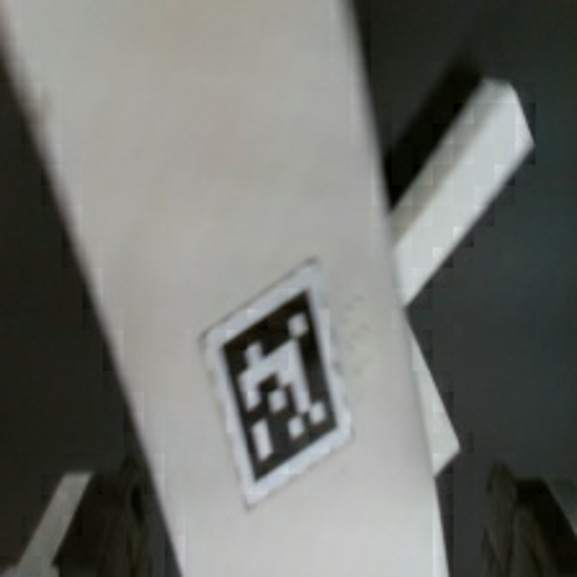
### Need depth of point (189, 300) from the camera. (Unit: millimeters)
I'd estimate 84 mm.

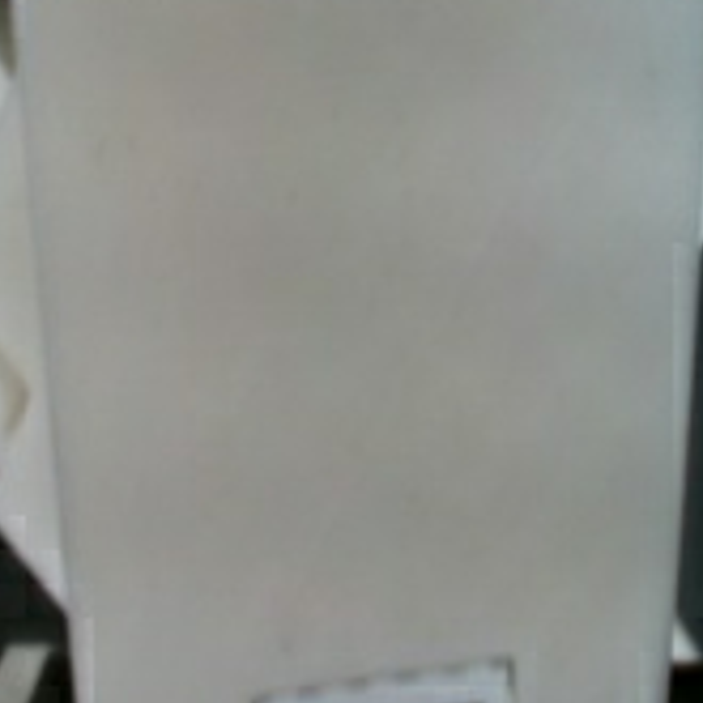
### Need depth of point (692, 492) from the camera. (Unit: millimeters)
I'd estimate 255 mm.

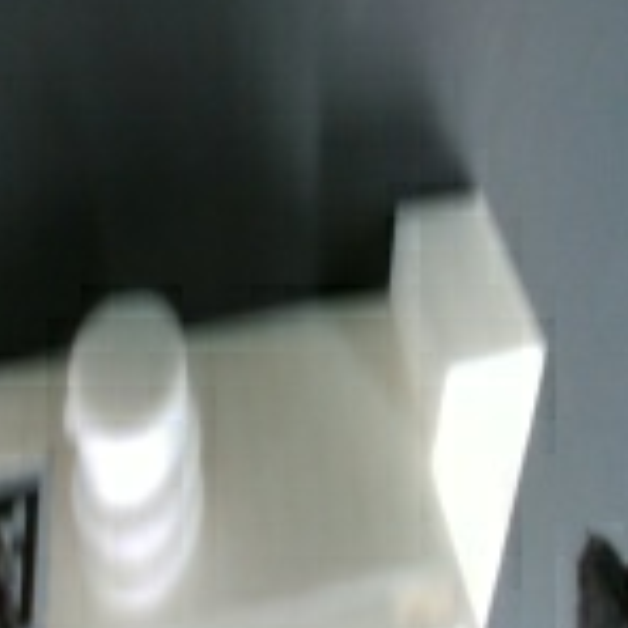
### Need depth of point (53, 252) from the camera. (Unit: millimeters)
I'd estimate 138 mm.

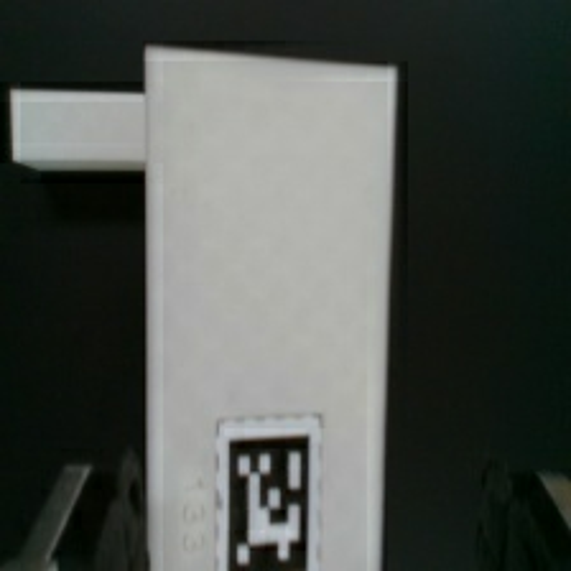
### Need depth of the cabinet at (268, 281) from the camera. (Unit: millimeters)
I'd estimate 91 mm.

